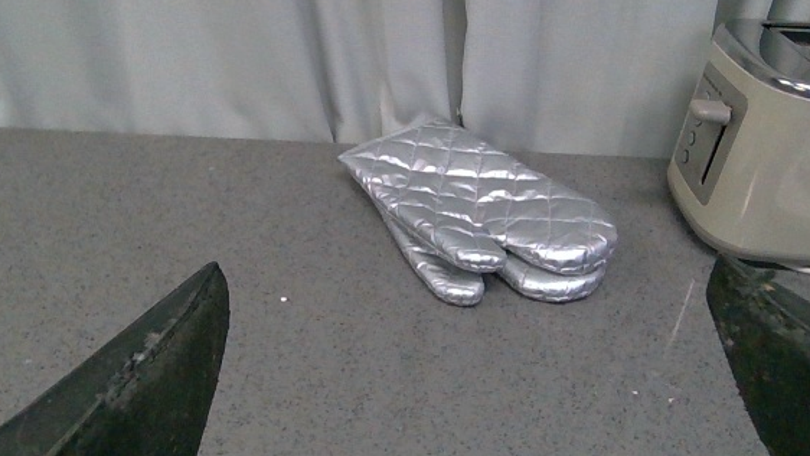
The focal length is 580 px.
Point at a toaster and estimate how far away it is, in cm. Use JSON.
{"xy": [768, 169], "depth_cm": 47.5}
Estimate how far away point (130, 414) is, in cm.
6.9
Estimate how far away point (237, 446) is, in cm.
37.1
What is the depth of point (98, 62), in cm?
66.6
